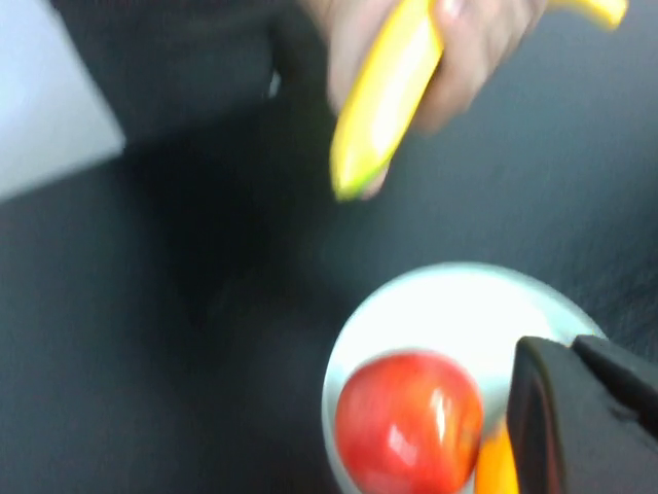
Question: Point to the apple.
Answer: (x=410, y=422)

Question: How far is the spot at pixel (x=260, y=357) from me, looking through this camera? No need to be exact.
Answer: 456 mm

